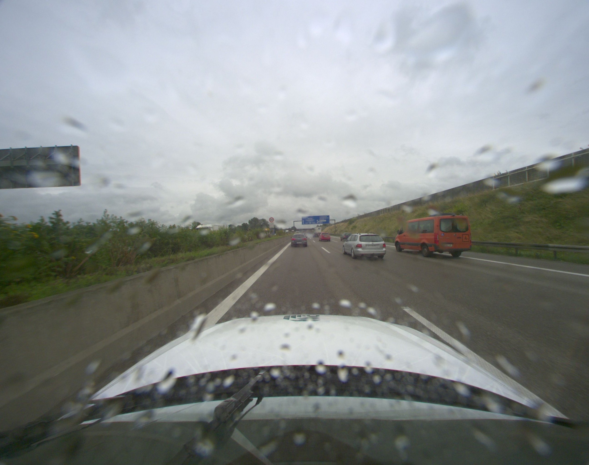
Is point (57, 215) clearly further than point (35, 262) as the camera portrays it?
Yes

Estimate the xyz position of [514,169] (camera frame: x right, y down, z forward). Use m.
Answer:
(25.41, -7.18, 25.91)

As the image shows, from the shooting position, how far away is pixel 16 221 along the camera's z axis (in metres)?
3.25

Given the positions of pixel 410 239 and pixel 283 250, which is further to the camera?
pixel 283 250

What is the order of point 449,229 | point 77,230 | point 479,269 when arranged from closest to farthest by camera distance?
point 77,230 → point 479,269 → point 449,229

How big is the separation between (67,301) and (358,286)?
570 centimetres

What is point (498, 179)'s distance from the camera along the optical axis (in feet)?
92.5

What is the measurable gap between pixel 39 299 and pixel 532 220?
26.2 meters

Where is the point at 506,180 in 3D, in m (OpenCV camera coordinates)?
(25.54, -6.18, 27.06)

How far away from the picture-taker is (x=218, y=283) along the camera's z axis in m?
5.92

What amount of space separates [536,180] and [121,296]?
114 ft

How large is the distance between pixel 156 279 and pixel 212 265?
2182mm

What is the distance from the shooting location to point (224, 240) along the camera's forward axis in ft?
39.9

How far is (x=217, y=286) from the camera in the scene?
577 cm

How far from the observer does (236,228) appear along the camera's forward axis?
54.5ft

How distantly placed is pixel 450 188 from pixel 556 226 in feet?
78.5

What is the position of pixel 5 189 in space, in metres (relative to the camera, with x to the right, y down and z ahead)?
(-21.79, -3.06, 16.40)

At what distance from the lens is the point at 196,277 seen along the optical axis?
16.1 feet

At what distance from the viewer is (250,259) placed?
9821 millimetres

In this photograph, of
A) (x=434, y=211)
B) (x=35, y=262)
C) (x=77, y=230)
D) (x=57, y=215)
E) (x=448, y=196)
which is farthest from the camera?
(x=448, y=196)

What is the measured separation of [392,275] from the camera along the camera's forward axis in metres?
7.55

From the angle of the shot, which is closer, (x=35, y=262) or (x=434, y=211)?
(x=35, y=262)

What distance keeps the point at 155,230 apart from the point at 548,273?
42.5 ft
